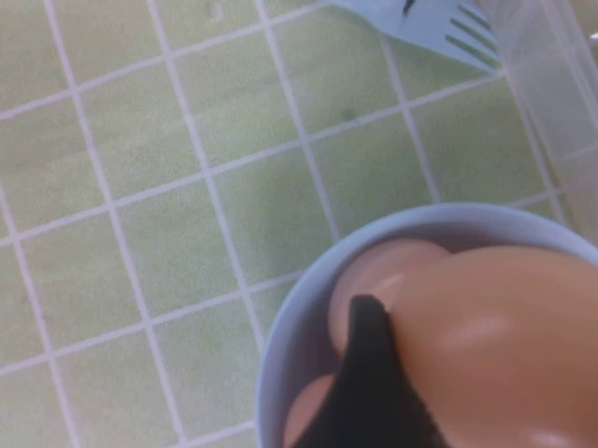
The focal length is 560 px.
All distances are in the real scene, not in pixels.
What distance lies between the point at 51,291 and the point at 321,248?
0.362 feet

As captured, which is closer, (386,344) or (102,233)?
(386,344)

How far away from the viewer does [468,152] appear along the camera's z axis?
21.9 cm

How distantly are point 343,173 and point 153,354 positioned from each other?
104 mm

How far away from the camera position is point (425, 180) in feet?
0.72

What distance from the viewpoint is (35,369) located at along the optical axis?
0.23 metres

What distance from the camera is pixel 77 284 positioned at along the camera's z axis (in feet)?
0.75

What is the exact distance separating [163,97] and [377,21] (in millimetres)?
90

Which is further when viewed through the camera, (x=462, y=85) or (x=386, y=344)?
(x=462, y=85)

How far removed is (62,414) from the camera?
0.23 metres

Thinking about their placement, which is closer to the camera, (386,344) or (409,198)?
(386,344)

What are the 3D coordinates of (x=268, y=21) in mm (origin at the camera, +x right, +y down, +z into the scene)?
(-9, -85, 229)

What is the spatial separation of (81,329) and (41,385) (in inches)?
1.07

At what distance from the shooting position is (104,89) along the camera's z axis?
0.764 ft

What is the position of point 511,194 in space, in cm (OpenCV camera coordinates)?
(8.4, -1.4, 21.7)

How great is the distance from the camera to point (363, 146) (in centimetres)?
22.2

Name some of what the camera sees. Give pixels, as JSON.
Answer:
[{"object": "bowl", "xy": [290, 355]}, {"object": "egg", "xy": [495, 345]}]

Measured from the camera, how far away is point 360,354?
0.300ft
